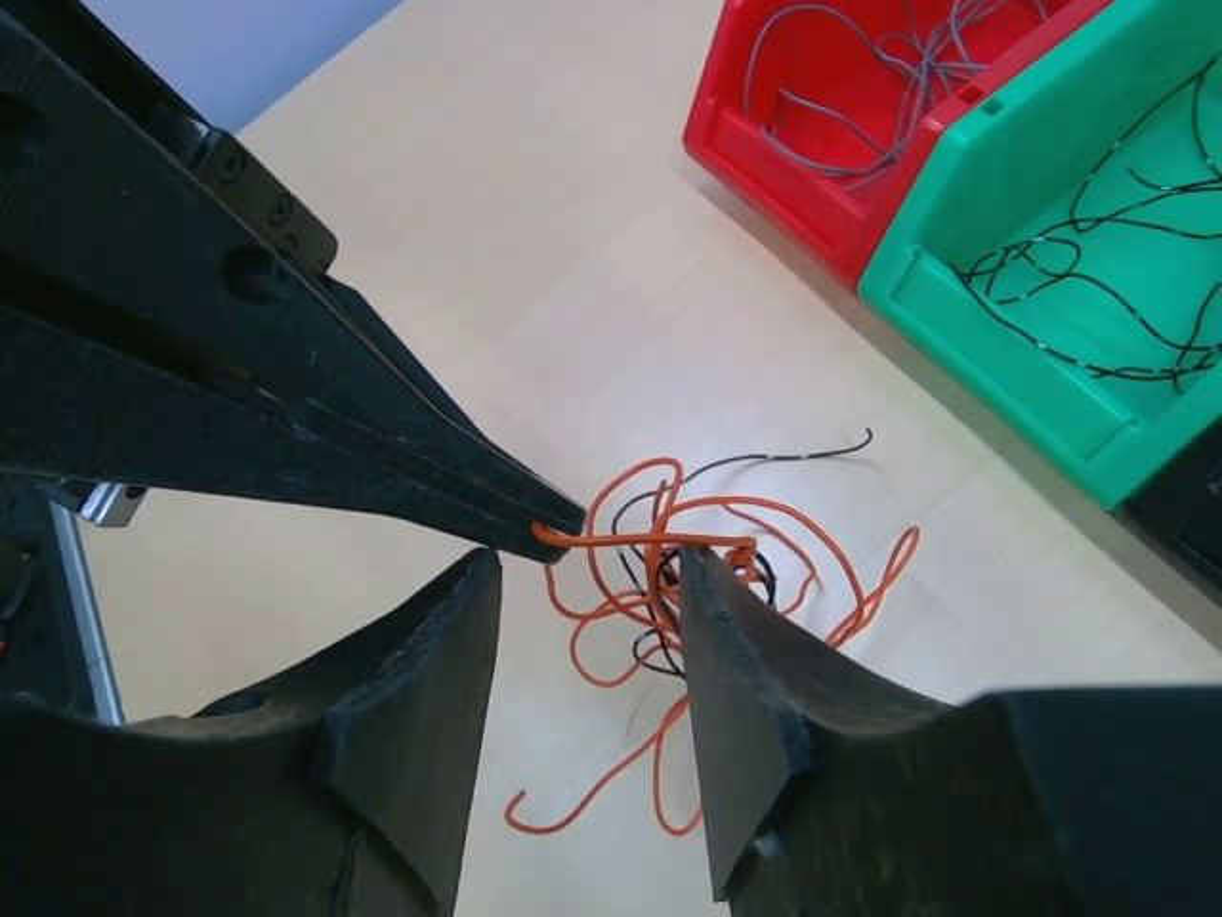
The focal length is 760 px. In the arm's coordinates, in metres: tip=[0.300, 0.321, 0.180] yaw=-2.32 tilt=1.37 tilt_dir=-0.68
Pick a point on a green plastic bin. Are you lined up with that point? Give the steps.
Green plastic bin: pixel (1007, 167)
Going straight down, the gripper lands at: (725, 700)
Gap right in the image ≈ 0.125 m
Gap up in the image ≈ 0.165 m
Image right, in the arm's axes = (cos(yaw), sin(yaw)) = (cos(-2.32), sin(-2.32)) = (-0.681, -0.732)
Image up, in the arm's axes = (-sin(yaw), cos(yaw)) = (0.732, -0.681)
Move = gap right × image right + gap up × image up = 0.125 × (-0.681, -0.732) + 0.165 × (0.732, -0.681) = (0.036, -0.204) m
New position = tip + move = (0.300, 0.321) + (0.036, -0.204) = (0.336, 0.117) m
Distance to move = √(0.036² + (-0.204)²) = 0.207 m
Lined up (within 0.02 m)? 0.207 ≥ 0.02, so no
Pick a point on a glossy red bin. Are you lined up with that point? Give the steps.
Glossy red bin: pixel (812, 56)
Going straight down, the gripper lands at: (725, 700)
Gap right in the image ≈ 0.069 m
Gap up in the image ≈ 0.265 m
Image right, in the arm's axes = (cos(yaw), sin(yaw)) = (cos(-2.32), sin(-2.32)) = (-0.681, -0.732)
Image up, in the arm's axes = (-sin(yaw), cos(yaw)) = (0.732, -0.681)
Move = gap right × image right + gap up × image up = 0.069 × (-0.681, -0.732) + 0.265 × (0.732, -0.681) = (0.147, -0.231) m
New position = tip + move = (0.300, 0.321) + (0.147, -0.231) = (0.447, 0.090) m
Distance to move = √(0.147² + (-0.231)²) = 0.274 m
Lined up (within 0.02 m)? 0.274 ≥ 0.02, so no
